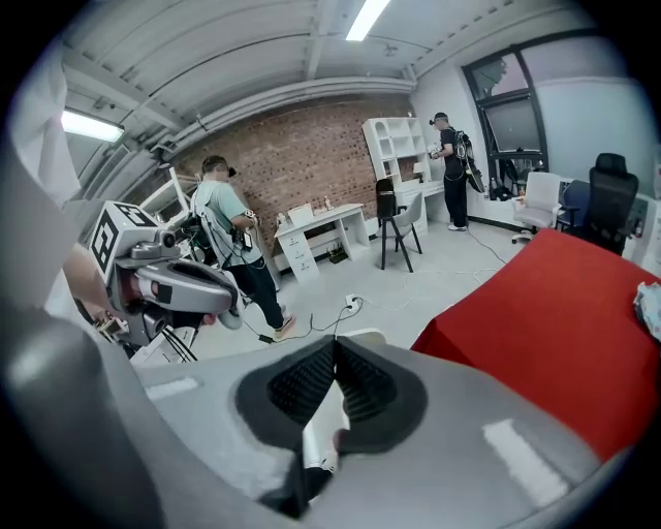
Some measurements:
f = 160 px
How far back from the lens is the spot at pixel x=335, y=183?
Roughly 2.32 metres from the viewpoint.

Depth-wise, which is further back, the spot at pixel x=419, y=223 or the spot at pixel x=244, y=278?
Looks like the spot at pixel x=419, y=223.

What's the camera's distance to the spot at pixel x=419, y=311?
It's roughly 1.12 metres from the lens.

